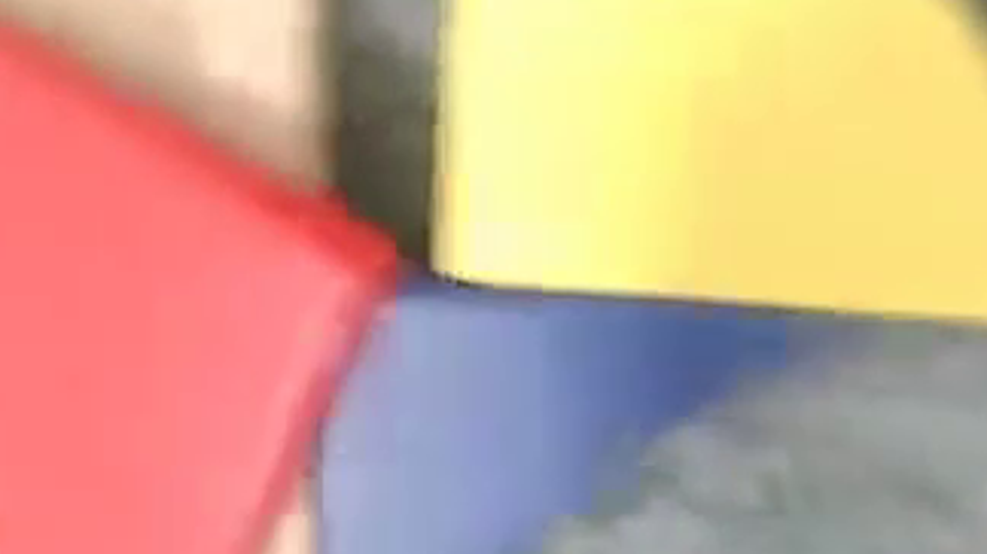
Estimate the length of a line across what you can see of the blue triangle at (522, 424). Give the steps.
Actual size ≈ 3.0 cm
Edges: (416, 285), (586, 508)
Size in the image = √((586 - 416)² + (508 - 285)²) = 280 px
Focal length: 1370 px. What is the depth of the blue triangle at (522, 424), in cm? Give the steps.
Distance = focal length · actual size / size in the image = 1370 · 3.0 / 280 = 14.7 cm
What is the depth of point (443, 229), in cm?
13.7
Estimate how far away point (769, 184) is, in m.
0.125
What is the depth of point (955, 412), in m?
0.146
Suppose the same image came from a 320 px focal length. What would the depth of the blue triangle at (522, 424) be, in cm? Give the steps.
Distance = focal length · actual size / size in the image = 320 · 3.0 / 280 = 3.4 cm
